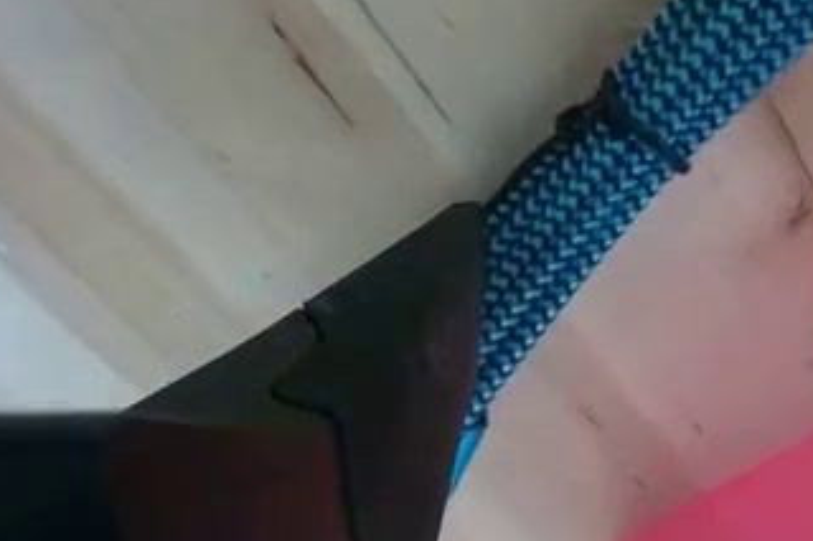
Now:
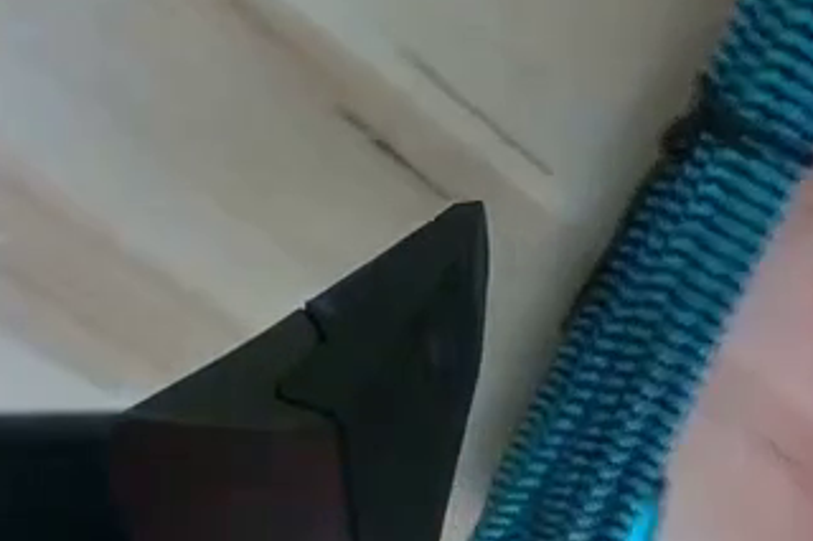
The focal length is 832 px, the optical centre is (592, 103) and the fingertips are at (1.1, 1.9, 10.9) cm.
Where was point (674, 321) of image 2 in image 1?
[530, 278]
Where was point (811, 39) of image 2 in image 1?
[709, 65]
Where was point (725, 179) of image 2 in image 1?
[607, 166]
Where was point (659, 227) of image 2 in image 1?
[538, 195]
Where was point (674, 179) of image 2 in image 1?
[563, 156]
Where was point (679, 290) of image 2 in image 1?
[542, 253]
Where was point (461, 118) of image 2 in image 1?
[381, 53]
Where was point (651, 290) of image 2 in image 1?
[518, 248]
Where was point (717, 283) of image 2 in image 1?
[576, 253]
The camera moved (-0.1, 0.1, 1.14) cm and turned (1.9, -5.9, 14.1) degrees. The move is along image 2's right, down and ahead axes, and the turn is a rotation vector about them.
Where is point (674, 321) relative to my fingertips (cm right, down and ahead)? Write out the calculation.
Match in image 1: (530, 278)
Lens distortion: small
Without the rotation = (530, 278) rotated by (-1.9, 5.9, -14.1) degrees = (663, 306)
Shift in y = 306 - 321 = -15 px
Pixels from centre = 306 - 103 = 203 px
Depth = (focal length · move down - pixels from centre · move ahead) / shift = (832 · 0.1 - 203 · 1.14) / (-15) = (83.2 - 231.42) / (-15) = -148.22 / (-15) = 9.9 cm
Right of the camera = (x - centre x) · depth / focal length = (674 - 592) · 9.9 / 832 = 1.0 cm
Down from the camera = (y - centre y) · depth / focal length = (321 - 103) · 9.9 / 832 = 2.6 cm
From the fingertips = (right, down, depth) - fingertips = (1.0, 2.6, 9.9) - (1.1, 1.9, 10.9) = (-0.1, 0.7, -1.0) cm
Is that point where the fingertips would close? yes
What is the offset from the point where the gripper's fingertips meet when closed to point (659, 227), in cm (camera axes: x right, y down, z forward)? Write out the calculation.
Match in image 1: (538, 195)
Lens distortion: small
Without the rotation = (538, 195) rotated by (-1.9, 5.9, -14.1) degrees = (650, 223)
Shift in x = 650 - 659 = -9 px, too small to triangulate
Depth by eye ≈ 9.9 cm
Right of the camera = (x - centre x) · depth / focal length = (659 - 592) · 9.9 / 832 = 0.8 cm
Down from the camera = (y - centre y) · depth / focal length = (227 - 103) · 9.9 / 832 = 1.5 cm
From the fingertips = (right, down, depth) - fingertips = (0.8, 1.5, 9.9) - (1.1, 1.9, 10.9) = (-0.3, -0.4, -1.0) cm
Is that point where the fingertips would close? yes
